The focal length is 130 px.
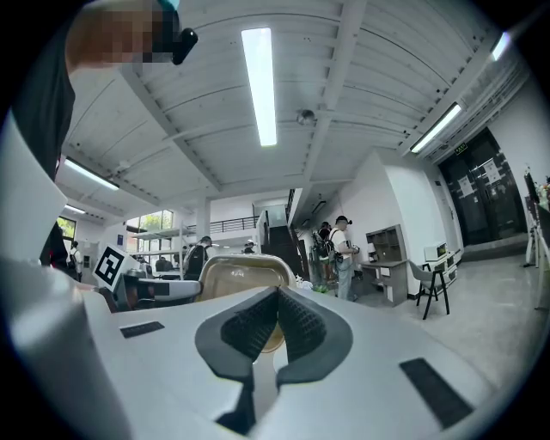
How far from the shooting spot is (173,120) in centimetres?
123.6

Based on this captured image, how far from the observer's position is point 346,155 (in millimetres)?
2472

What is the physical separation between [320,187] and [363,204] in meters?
1.431

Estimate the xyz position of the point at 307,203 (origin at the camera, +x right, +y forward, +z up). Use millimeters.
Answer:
(1186, 5010, 734)

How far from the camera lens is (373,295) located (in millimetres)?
2247

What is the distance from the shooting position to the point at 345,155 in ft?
8.214

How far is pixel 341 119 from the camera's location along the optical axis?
161.8cm

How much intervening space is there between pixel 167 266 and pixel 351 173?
5158 mm

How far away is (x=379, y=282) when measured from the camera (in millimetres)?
2183

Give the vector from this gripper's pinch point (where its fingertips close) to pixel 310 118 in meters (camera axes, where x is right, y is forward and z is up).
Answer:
(0.389, 1.121, 1.237)

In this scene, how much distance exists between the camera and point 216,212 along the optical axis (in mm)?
5350

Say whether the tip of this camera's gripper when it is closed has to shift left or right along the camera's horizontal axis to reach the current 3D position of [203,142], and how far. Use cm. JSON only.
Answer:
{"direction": "left", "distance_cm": 120.1}

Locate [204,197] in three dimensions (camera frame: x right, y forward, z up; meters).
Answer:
(-1.792, 2.962, 0.613)

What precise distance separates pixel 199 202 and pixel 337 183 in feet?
12.850

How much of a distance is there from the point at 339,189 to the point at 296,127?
276.7cm

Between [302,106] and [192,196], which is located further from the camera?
[192,196]

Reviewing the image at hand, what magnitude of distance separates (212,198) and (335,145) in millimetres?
3114

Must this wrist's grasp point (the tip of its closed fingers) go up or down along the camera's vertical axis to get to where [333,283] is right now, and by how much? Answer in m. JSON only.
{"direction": "down", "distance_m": 1.556}

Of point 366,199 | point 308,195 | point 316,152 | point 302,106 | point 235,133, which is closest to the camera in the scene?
point 302,106

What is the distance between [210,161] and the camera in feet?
7.350

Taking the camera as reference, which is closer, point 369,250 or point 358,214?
point 369,250

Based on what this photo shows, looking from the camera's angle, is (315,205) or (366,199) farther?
(315,205)

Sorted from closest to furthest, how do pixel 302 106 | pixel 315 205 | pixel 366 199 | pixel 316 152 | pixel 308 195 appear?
pixel 302 106
pixel 316 152
pixel 366 199
pixel 308 195
pixel 315 205

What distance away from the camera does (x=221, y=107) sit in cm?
128.8

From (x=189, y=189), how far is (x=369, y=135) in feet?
14.085

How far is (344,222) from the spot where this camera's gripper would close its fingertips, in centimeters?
257.8

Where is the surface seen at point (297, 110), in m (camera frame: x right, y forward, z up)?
(0.288, 1.474, 1.554)
